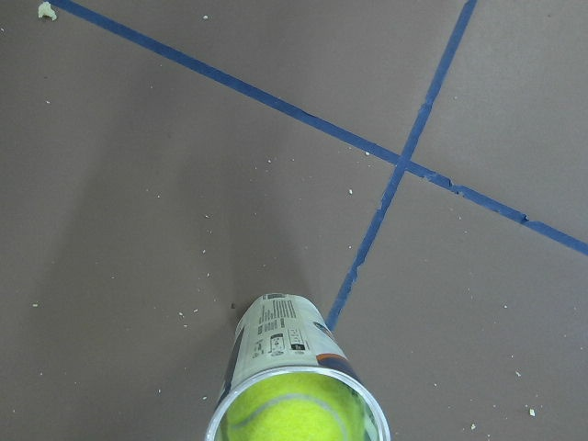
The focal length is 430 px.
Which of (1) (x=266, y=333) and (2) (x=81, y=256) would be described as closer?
(1) (x=266, y=333)

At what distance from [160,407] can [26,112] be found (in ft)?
0.934

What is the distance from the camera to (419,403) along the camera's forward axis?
0.392m

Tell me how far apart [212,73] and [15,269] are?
0.799 feet

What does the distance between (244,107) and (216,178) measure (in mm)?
69

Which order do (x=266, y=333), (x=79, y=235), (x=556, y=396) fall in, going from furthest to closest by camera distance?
(x=556, y=396) > (x=79, y=235) > (x=266, y=333)

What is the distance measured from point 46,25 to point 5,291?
23.5 centimetres

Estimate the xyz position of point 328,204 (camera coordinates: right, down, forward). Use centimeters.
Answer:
(3.1, -1.6, 38.5)

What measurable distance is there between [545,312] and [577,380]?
0.073 m

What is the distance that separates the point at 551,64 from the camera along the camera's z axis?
396 millimetres

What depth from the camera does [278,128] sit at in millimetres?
382

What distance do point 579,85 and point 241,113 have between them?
0.317 metres

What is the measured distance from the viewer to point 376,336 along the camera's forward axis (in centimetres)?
38.9

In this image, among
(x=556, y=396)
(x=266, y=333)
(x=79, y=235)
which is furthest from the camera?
(x=556, y=396)

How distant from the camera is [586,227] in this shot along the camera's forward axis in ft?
1.310

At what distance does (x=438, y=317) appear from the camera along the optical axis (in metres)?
0.392

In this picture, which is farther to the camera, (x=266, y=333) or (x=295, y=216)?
(x=295, y=216)

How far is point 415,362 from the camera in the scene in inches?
15.40

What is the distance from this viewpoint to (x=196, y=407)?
1.250 ft

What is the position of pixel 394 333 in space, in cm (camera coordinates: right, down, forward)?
(9.2, 10.2, 39.0)

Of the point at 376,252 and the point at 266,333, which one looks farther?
the point at 376,252

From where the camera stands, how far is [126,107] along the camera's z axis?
0.375 metres

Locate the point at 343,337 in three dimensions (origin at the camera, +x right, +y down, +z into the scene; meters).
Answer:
(0.045, 0.105, 0.387)
